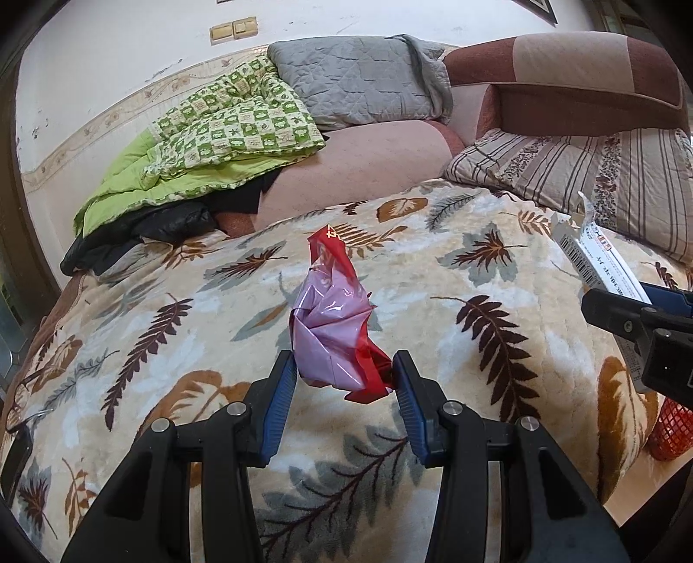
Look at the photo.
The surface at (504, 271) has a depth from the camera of 29.3 centimetres.
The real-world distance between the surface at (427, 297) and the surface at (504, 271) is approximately 11.8 centimetres.
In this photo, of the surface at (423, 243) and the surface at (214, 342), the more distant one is the surface at (423, 243).
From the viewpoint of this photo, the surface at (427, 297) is 27.7 centimetres away.
